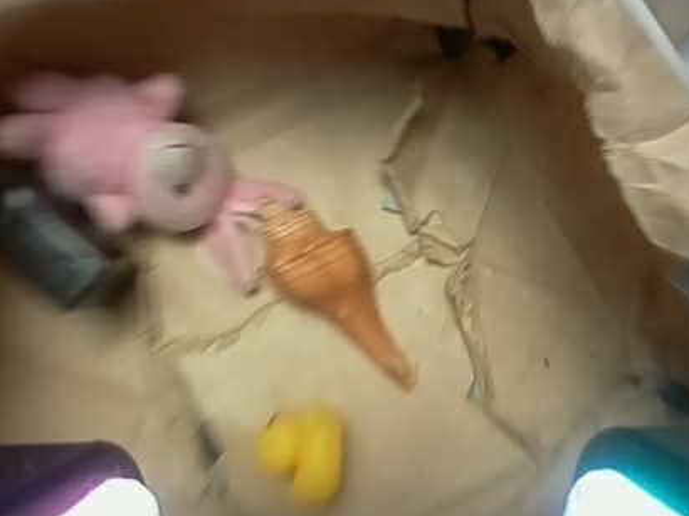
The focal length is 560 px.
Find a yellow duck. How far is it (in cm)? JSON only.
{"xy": [301, 444], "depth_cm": 18.6}
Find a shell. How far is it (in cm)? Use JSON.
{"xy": [316, 264], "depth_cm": 18.9}
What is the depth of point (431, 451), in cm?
20.1
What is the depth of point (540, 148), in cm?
21.3
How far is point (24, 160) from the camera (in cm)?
17.9
